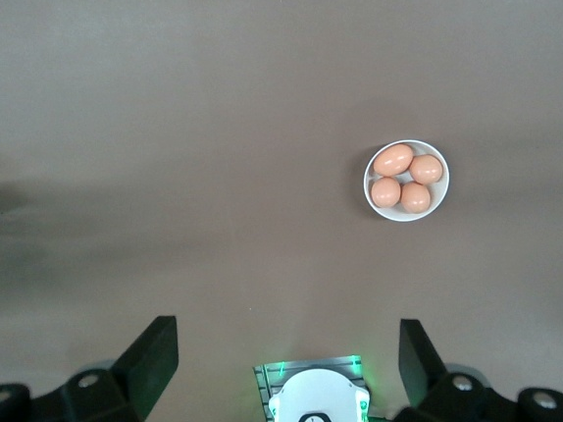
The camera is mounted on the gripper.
- the small white bowl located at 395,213 L-R distance from jaws: Right: 12.8 centimetres
- end effector lateral offset to the top egg located at 393,161: Right: 12.1 centimetres
- fingertips to the top egg located at 393,161 along approach axis: 36.7 centimetres
- Camera frame vertical offset sign from the tool axis for the top egg located at 393,161: Up
- forward reach from the jaw tips to the small white bowl: 37.9 centimetres
